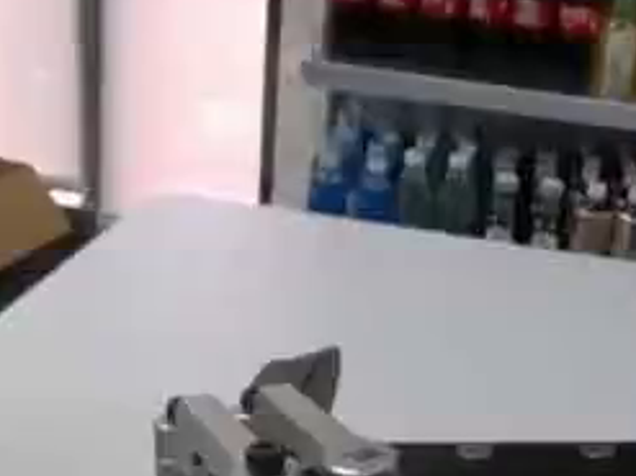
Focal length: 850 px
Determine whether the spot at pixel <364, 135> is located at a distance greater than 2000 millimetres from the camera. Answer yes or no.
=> no
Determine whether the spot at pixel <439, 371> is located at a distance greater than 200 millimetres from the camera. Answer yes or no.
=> yes
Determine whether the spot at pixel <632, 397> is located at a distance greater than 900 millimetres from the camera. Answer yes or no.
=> no
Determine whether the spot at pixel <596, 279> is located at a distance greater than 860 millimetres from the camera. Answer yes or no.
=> no
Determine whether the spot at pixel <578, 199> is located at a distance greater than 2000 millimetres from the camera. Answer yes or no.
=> no
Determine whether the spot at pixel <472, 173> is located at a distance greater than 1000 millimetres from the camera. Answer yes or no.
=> yes
